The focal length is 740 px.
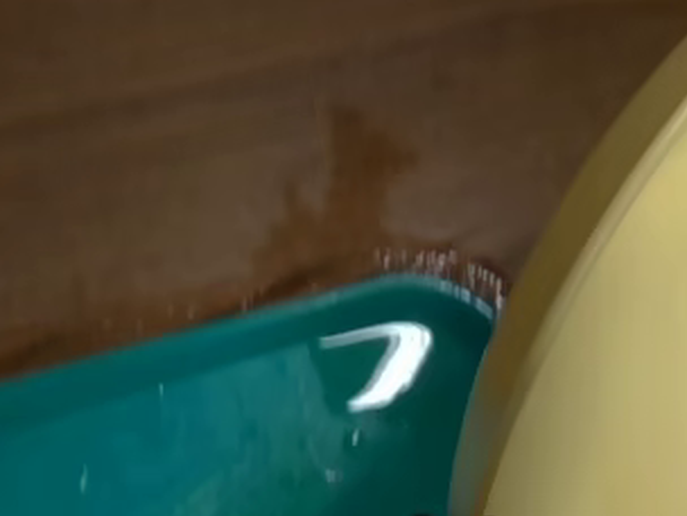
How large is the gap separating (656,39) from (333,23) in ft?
0.513

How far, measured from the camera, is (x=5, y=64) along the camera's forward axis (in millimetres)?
331

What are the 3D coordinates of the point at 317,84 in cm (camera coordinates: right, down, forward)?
(-1.0, -7.6, 33.2)

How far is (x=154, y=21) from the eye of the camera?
33.9 centimetres

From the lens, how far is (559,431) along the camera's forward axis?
0.093 metres

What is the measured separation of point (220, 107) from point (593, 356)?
0.263 metres

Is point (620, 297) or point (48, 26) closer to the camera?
point (620, 297)

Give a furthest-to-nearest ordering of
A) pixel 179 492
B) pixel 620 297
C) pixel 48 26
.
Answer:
pixel 48 26, pixel 179 492, pixel 620 297

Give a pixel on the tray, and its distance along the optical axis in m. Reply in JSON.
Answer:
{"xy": [159, 496], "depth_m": 0.279}

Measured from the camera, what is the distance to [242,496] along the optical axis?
0.279 meters

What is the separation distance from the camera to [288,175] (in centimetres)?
32.0

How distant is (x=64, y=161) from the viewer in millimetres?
319

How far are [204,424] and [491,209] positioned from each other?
0.147 m

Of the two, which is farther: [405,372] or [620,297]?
[405,372]

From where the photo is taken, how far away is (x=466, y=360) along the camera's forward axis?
29.4cm

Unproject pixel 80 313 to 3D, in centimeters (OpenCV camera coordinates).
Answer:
(-10.0, 2.2, 30.1)

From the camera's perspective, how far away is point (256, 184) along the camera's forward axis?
0.318 metres

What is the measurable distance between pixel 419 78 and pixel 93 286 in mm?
163
